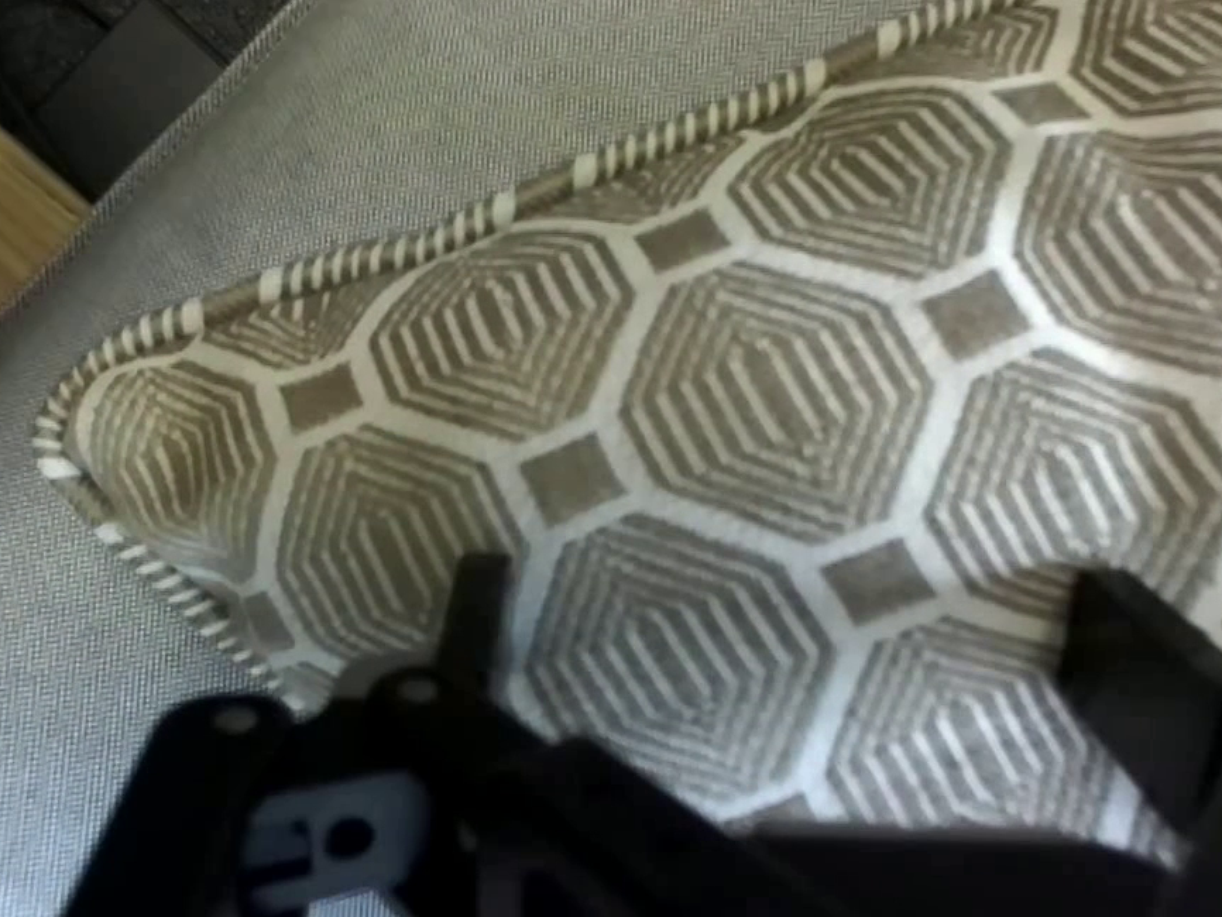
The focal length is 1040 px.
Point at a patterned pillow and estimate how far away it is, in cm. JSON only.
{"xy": [989, 316], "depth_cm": 16.3}
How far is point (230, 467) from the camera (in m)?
0.180
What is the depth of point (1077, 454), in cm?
15.7
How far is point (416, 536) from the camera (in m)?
0.170
